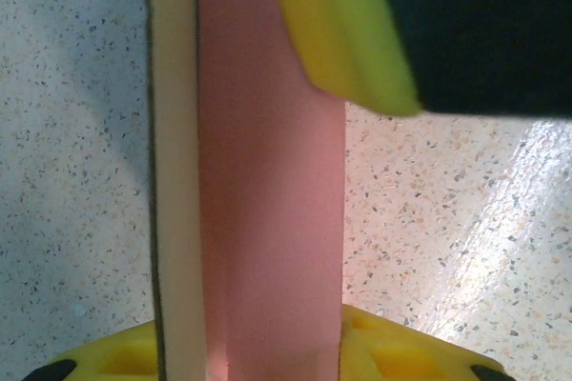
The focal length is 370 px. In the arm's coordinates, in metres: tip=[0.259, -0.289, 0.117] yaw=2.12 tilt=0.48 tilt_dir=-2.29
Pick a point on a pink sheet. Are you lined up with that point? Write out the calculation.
Pink sheet: at (272, 132)
Where the gripper would land: (271, 325)
Error right in the picture ≈ 0.006 m
Error up in the picture ≈ 0.043 m
Picture right, in the arm's axes = (cos(yaw), sin(yaw)) = (cos(2.12), sin(2.12)) = (-0.522, 0.853)
Picture up, in the arm's axes = (-sin(yaw), cos(yaw)) = (-0.853, -0.522)
Move = error right · picture right + error up · picture up = 0.006 · (-0.522, 0.853) + 0.043 · (-0.853, -0.522) = (-0.040, -0.017) m
Goal = tip + move = (0.259, -0.289) + (-0.040, -0.017) = (0.219, -0.306) m
Length of the move = √((-0.040)² + (-0.017)²) = 0.043 m
Lined up (within 0.02 m)? 0.043 ≥ 0.02, so no
